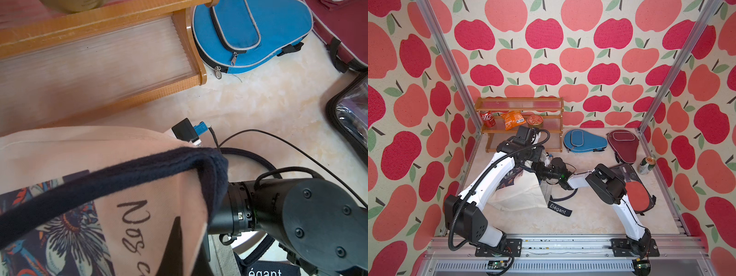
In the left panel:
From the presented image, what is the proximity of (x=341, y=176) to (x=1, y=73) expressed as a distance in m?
0.728

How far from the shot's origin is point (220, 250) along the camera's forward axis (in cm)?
24.2

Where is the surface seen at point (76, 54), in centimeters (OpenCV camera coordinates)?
(-22.6, -16.5, 31.9)

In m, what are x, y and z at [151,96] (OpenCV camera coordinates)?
(-0.064, -0.077, 0.305)

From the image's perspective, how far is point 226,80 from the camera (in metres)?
0.349

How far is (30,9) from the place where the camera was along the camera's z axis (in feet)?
0.552

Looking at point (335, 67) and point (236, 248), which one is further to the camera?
point (335, 67)

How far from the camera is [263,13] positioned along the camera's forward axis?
339mm

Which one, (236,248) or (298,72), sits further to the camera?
(298,72)

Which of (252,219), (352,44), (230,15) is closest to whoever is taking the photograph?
(252,219)

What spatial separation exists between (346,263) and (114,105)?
0.348 meters

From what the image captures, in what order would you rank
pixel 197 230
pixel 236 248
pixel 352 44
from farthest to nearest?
pixel 352 44
pixel 236 248
pixel 197 230

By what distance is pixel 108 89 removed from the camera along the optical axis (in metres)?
0.316

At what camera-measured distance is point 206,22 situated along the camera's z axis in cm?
33.5

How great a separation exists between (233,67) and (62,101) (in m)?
0.354

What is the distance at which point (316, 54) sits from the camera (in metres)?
0.386

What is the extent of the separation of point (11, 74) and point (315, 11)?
26.81 inches

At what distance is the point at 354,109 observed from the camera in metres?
0.330

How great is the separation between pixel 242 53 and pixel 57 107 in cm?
38.7

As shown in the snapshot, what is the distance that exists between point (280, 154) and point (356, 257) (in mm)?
226

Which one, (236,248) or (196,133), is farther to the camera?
(236,248)

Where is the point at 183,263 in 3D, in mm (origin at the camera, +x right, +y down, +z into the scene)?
(0, 46, 62)

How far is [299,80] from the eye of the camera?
0.368m
